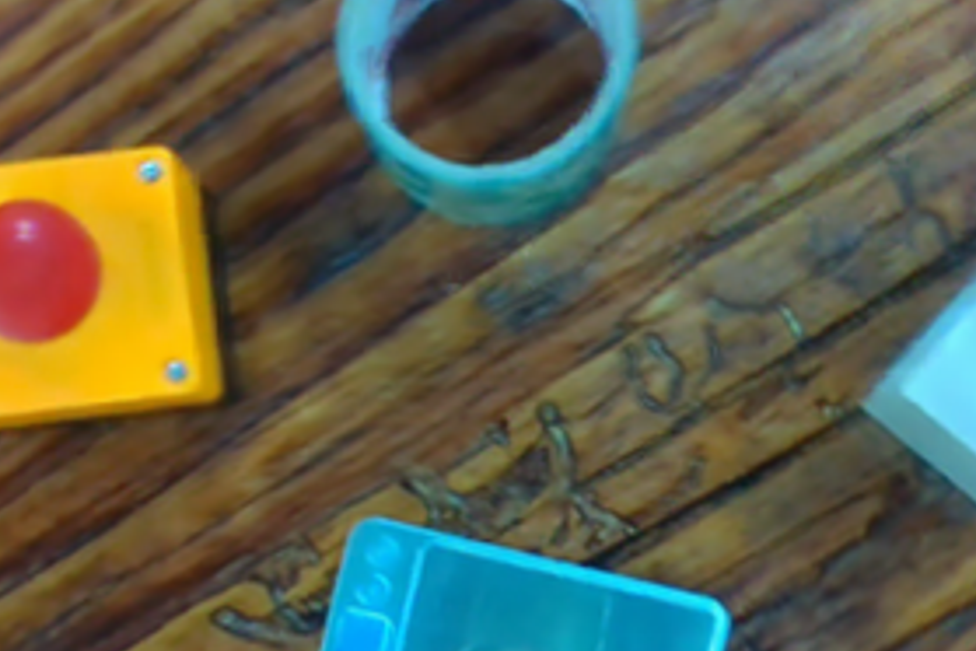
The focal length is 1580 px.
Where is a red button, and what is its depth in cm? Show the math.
Location: (29, 267)
Opposite edges: (29, 201), (29, 341)
Apparent size = 341 - 201 = 140 px
Real size ≈ 3.9 cm
Depth = focal length · real size / apparent size = 1580 · 3.9 / 140 = 44.0 cm
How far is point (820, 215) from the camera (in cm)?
52.0
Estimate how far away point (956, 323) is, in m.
0.47
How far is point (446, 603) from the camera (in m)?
0.51
